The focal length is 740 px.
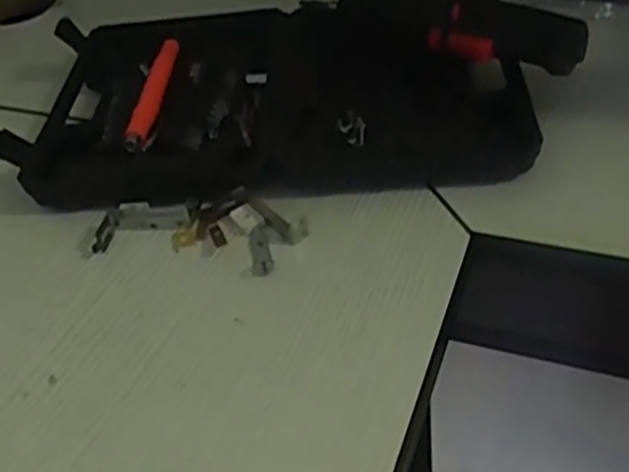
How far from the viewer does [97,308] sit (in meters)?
0.435

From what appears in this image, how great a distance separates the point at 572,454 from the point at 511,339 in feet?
0.508

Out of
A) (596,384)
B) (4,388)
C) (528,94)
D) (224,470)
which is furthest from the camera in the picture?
(596,384)

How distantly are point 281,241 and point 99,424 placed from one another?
150 millimetres

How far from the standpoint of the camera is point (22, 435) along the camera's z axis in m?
0.373

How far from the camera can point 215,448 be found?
36.0 cm

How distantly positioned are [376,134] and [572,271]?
158 mm

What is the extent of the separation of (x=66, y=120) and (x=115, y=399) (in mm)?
259

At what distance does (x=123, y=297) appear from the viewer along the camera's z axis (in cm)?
43.9

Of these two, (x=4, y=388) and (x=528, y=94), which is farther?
(x=528, y=94)

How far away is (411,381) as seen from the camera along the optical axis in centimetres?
36.7

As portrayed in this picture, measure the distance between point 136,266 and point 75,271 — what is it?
0.128ft

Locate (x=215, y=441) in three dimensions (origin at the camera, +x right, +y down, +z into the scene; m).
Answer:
(-0.049, 0.101, 0.363)

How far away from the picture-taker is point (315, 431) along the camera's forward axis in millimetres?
358

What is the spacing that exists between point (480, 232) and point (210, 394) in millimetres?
186

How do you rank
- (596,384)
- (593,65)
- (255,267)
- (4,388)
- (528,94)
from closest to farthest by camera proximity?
(4,388) → (255,267) → (528,94) → (596,384) → (593,65)

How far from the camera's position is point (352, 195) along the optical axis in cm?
48.6

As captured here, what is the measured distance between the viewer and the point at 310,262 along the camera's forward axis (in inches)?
17.39

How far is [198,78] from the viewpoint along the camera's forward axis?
1.913 ft

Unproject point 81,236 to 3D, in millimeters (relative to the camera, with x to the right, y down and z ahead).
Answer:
(-150, 1, 476)

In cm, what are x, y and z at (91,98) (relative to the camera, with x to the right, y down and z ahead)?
(-17.6, -10.9, 58.4)

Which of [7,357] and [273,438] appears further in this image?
[7,357]
